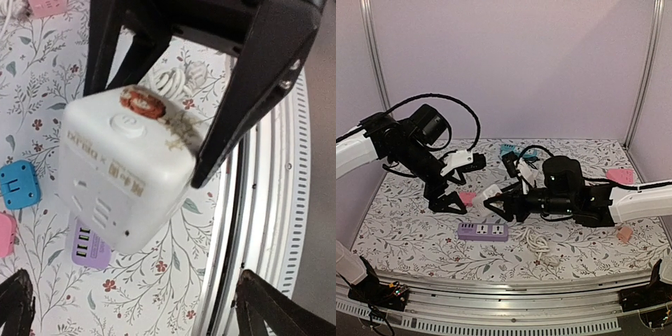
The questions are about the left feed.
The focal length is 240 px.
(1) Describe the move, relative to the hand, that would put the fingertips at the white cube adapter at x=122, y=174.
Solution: left 0.5 cm, up 4.8 cm and forward 1.3 cm
